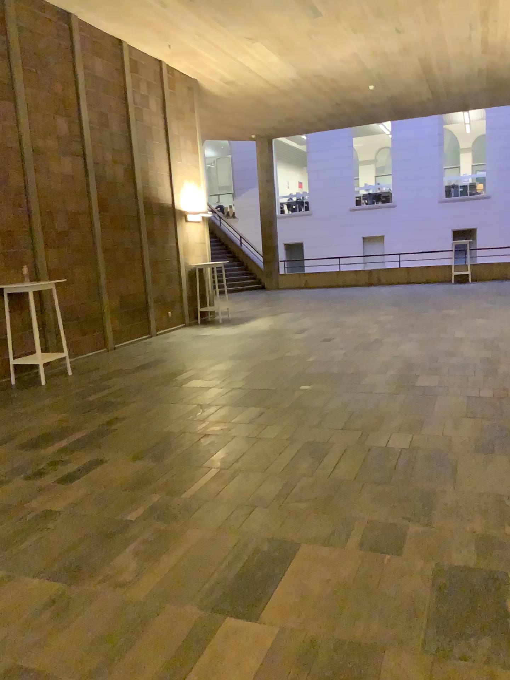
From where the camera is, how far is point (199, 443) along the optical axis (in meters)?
4.16

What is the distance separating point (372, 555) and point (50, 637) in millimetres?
1377

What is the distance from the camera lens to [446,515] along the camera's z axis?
9.39 ft

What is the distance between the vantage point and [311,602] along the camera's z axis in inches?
88.3

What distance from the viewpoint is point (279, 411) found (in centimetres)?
479

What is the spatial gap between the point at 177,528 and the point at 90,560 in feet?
1.52

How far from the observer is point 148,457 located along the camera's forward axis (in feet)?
13.0

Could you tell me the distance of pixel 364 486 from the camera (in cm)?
327

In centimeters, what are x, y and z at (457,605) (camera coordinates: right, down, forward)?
(78, 105, 218)

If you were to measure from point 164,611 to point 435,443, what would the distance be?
2.27 m

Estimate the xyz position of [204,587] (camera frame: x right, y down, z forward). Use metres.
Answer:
(-0.21, 1.08, 2.40)

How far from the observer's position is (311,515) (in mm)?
2963

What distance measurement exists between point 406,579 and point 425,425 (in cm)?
198

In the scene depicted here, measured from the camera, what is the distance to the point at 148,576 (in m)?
2.50

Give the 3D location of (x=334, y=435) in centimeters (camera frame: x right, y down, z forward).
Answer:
(59, 76, 414)

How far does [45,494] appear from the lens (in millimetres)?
3441
